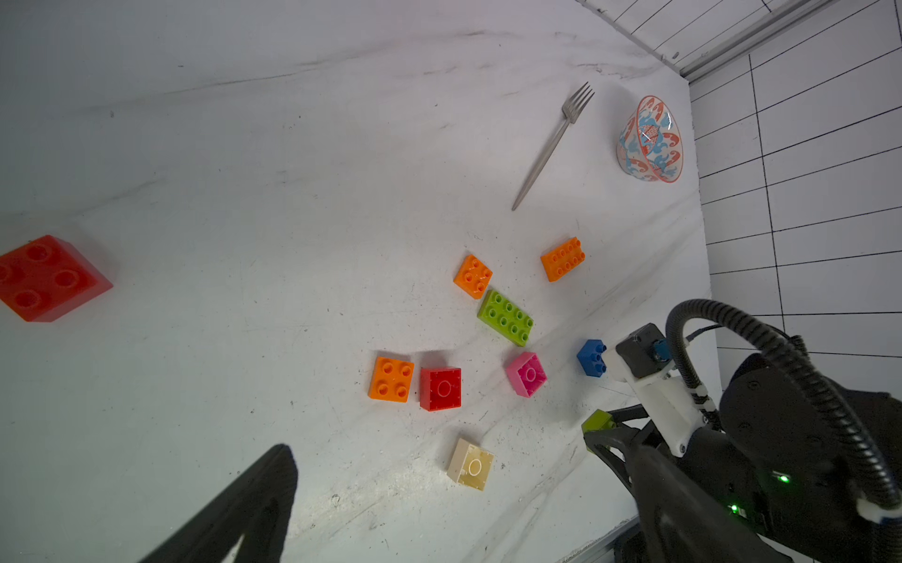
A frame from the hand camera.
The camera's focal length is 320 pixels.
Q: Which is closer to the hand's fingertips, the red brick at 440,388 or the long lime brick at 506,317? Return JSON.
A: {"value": "red brick"}
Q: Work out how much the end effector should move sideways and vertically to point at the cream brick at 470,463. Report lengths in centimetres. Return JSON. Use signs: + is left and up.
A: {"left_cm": -0.4, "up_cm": -17.7}
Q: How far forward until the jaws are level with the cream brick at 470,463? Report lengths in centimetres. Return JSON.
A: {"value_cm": 12.4}
